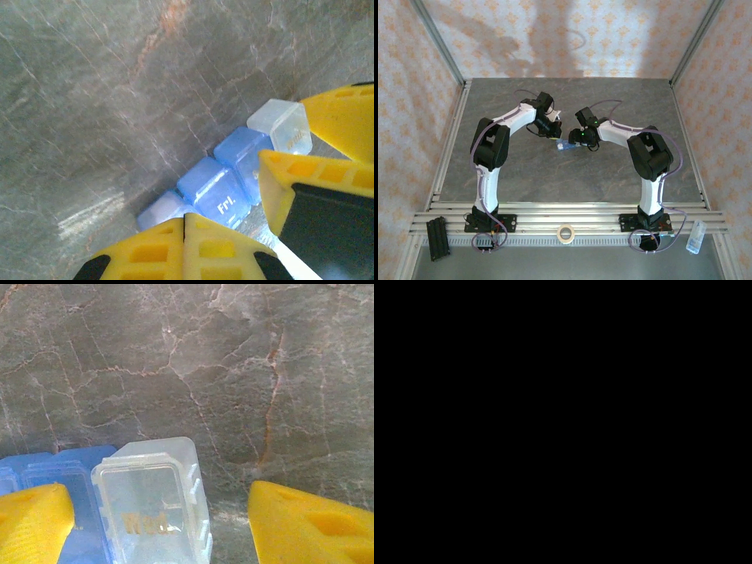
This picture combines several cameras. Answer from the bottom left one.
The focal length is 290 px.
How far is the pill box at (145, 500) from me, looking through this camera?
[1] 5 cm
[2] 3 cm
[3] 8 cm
3
